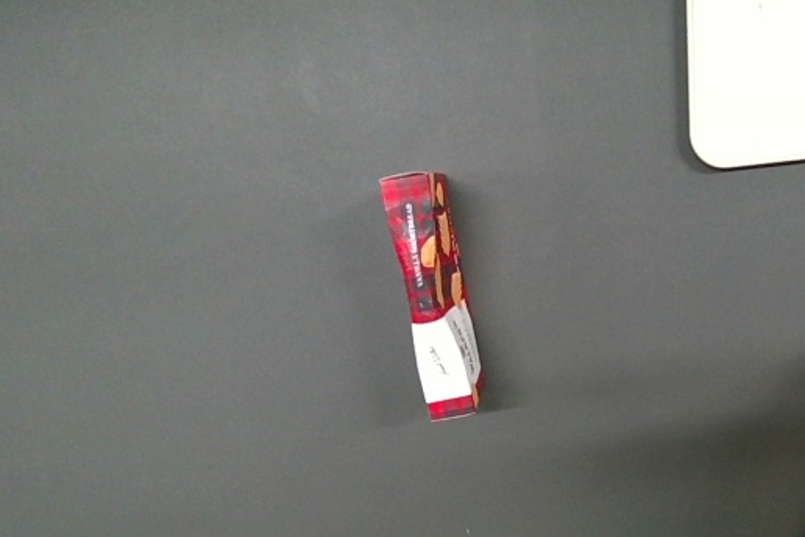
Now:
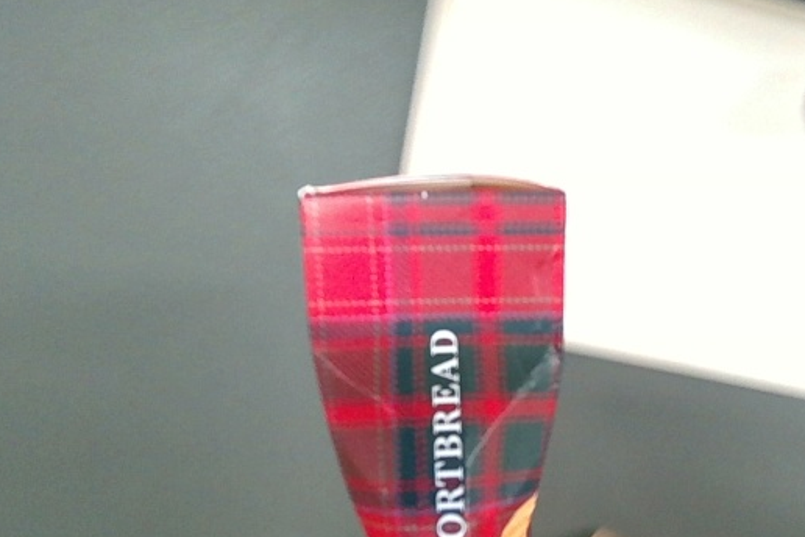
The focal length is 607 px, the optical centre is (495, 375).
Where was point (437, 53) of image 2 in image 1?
out of view
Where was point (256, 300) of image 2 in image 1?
[593, 192]
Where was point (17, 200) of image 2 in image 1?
[414, 171]
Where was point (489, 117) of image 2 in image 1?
out of view
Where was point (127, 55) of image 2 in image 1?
[469, 36]
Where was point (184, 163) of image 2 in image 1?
[523, 103]
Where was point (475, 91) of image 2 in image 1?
out of view
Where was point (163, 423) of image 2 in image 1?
[542, 310]
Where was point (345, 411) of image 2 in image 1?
moved
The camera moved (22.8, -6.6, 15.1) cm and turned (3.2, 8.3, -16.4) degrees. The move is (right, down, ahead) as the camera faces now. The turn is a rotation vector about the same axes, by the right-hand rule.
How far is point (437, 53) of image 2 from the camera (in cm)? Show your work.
In image 1: out of view, so can't triangulate
Depth by eye ≈ 41.5 cm
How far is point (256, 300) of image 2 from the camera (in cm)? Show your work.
In image 1: (593, 192)
Lens distortion: small
Corrected for the turn = (593, 192) rotated by (-3.2, -8.3, 16.4) degrees = (546, 252)
Disparity in x = 546 − 256 = 290 px
Pixels from centre = 546 − 495 = 51 px
Depth = (focal length × move right − pixels from centre × move ahead) ÷ disparity = (607 × 22.8 − 51 × 15.1) ÷ 290 = (13839.6 − 770.1) ÷ 290 = 13069.5 ÷ 290 = 45.1 cm
